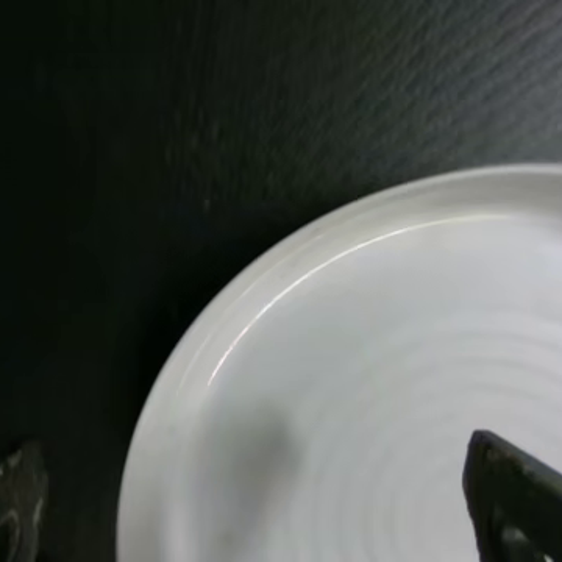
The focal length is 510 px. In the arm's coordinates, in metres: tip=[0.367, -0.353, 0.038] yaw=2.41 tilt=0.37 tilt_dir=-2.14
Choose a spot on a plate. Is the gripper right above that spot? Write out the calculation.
Plate: at (461, 359)
Spot straight below the gripper: (265, 392)
Gap right in the image ≈ 0.052 m
Gap up in the image ≈ 0.009 m
Image right, in the arm's axes = (cos(yaw), sin(yaw)) = (cos(2.41), sin(2.41)) = (-0.744, 0.668)
Image up, in the arm's axes = (-sin(yaw), cos(yaw)) = (-0.668, -0.744)
Move = gap right · image right + gap up · image up = 0.052 · (-0.744, 0.668) + 0.009 · (-0.668, -0.744) = (-0.045, 0.028) m
Goal = tip + move = (0.367, -0.353) + (-0.045, 0.028) = (0.322, -0.325) m
Length of the move = √((-0.045)² + 0.028²) = 0.053 m
Lined up (within 0.02 m)? 0.053 ≥ 0.02, so no
